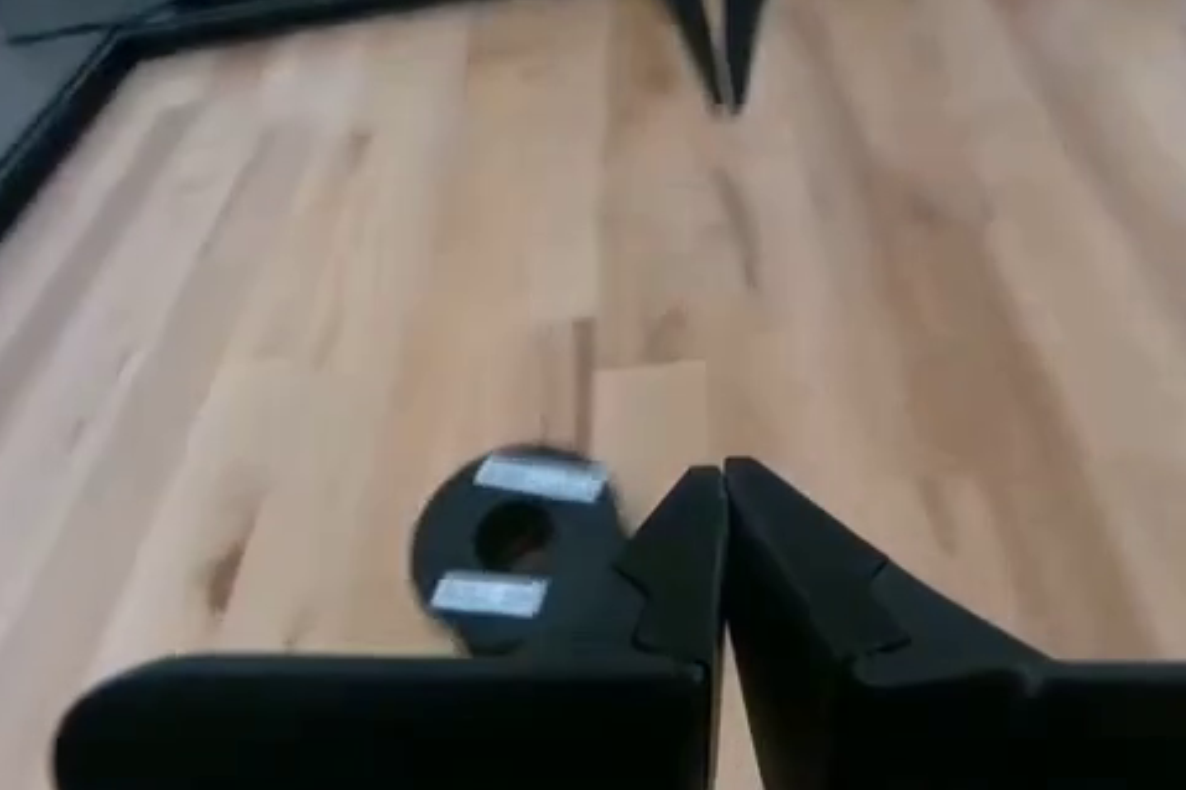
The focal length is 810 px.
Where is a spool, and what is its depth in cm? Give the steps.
Location: (521, 538)
Edge pixels: (421, 600), (611, 483)
Size in pixels = √((611 - 421)² + (600 - 483)²) = 223 px
Real size ≈ 7.0 cm
Depth = focal length × real size / size in pixels = 810 × 7.0 / 223 = 25.4 cm
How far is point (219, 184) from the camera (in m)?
0.479
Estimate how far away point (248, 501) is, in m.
0.329
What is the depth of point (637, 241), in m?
0.390
